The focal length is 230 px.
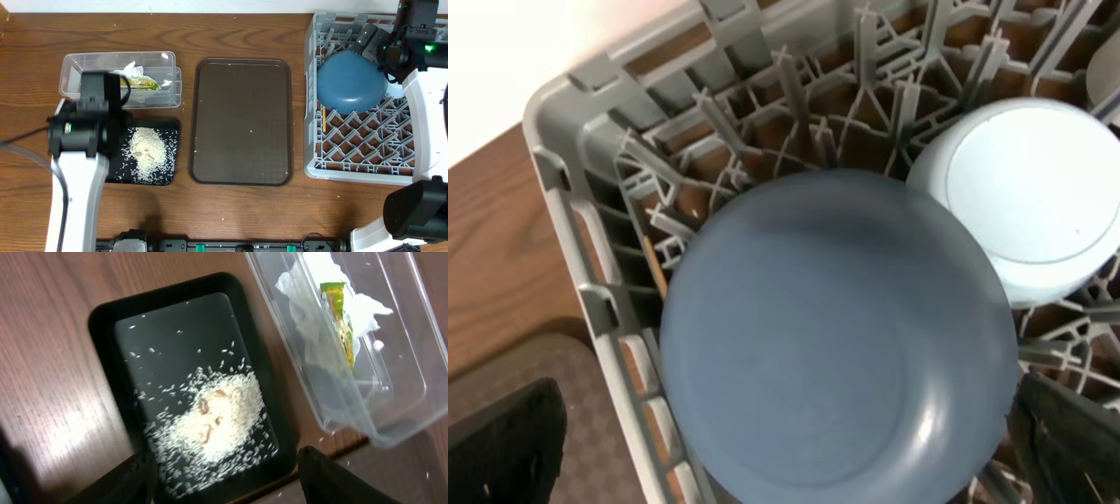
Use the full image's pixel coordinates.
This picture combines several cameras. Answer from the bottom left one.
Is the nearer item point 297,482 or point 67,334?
point 67,334

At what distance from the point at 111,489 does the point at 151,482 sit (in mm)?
34

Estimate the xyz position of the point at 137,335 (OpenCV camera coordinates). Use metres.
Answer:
(-0.114, -0.055, 0.293)

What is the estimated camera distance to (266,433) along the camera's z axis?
12.89 inches

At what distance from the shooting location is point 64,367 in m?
0.279

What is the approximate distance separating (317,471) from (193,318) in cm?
26.8

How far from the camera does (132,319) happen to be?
0.292 metres

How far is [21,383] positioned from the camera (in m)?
0.271

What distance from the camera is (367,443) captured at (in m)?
0.361

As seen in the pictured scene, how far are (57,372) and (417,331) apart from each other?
0.541 metres

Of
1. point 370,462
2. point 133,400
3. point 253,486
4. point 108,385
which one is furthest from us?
point 370,462

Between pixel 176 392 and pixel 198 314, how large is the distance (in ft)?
0.363

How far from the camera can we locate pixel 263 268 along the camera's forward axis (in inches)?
12.80

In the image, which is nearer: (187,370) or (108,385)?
(108,385)

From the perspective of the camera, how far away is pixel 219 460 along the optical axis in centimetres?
31.3

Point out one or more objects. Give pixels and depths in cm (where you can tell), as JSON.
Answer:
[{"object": "black tray", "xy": [105, 329], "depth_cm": 28.1}, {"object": "green-and-yellow wrapper", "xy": [338, 315], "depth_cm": 32.5}, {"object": "clear tub", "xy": [413, 413]}, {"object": "crumpled tissue", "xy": [307, 329], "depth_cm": 28.4}, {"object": "rice", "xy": [218, 416], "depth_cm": 30.3}]

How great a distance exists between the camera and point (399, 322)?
1.214 feet

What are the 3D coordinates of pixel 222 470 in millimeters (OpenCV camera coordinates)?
(-4, 127, 314)
